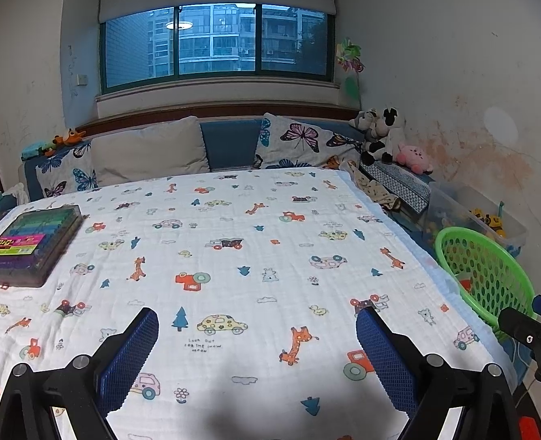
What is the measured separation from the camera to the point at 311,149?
1.265 metres

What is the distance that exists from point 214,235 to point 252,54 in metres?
2.016

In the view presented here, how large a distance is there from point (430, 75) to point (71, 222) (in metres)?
1.610

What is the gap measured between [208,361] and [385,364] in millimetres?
182

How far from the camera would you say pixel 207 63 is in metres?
1.752

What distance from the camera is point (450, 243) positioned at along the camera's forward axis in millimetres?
420

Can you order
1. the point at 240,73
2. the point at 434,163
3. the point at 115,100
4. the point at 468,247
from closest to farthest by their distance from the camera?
1. the point at 468,247
2. the point at 434,163
3. the point at 115,100
4. the point at 240,73

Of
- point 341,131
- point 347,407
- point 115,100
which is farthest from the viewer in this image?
point 115,100

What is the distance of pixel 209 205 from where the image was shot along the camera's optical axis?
0.474 metres

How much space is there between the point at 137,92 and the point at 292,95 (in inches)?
49.42

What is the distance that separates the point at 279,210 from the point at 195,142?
2.913 ft

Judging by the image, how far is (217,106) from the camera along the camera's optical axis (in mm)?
1460

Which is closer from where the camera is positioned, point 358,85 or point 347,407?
point 347,407

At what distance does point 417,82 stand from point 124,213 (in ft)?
5.009

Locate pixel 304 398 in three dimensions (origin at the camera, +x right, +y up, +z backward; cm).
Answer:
(3.2, -15.1, -17.3)

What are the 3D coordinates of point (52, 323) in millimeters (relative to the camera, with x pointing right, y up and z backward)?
(-268, -121, -199)

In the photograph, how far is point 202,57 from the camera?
171.4cm

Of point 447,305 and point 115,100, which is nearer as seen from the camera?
point 447,305

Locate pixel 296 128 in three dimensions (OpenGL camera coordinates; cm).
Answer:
(14.1, 48.6, -125.9)

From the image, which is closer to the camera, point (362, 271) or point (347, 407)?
point (347, 407)

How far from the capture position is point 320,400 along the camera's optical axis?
0.558ft

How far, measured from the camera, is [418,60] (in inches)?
40.11

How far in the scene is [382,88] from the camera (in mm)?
1396
